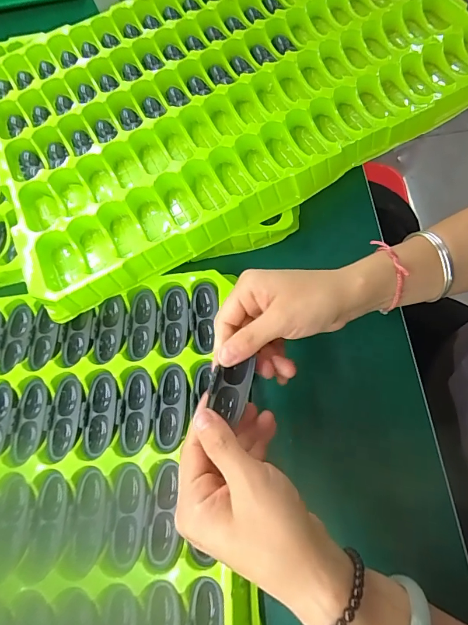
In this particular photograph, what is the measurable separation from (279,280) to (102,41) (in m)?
0.468

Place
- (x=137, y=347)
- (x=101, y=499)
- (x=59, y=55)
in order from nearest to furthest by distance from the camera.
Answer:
(x=101, y=499) < (x=137, y=347) < (x=59, y=55)

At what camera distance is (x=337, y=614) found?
0.211 meters

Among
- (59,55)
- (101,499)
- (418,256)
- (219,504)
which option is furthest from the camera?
(59,55)

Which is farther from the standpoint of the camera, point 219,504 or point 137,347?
point 137,347

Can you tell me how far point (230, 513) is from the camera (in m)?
0.228

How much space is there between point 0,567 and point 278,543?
0.234 m

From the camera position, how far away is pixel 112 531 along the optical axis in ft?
1.060

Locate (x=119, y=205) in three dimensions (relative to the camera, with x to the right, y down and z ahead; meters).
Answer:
(-0.113, -0.111, 0.381)

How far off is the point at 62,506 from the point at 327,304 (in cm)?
26.1

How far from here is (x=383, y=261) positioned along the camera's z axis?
285 millimetres

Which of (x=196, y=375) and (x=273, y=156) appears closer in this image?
(x=196, y=375)

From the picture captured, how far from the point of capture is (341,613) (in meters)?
0.211

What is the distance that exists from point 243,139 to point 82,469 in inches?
13.31

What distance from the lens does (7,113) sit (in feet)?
1.555

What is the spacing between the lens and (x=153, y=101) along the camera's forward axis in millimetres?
441

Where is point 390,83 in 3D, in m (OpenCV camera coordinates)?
(0.186, -0.273, 0.393)

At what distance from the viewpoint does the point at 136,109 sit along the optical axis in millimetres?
443

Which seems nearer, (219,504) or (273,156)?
(219,504)

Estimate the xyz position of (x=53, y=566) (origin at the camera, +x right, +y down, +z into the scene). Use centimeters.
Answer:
(-12.7, 18.1, 32.0)

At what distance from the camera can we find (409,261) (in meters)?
0.292

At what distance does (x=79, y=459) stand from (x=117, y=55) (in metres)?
0.467

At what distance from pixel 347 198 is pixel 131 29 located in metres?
0.396
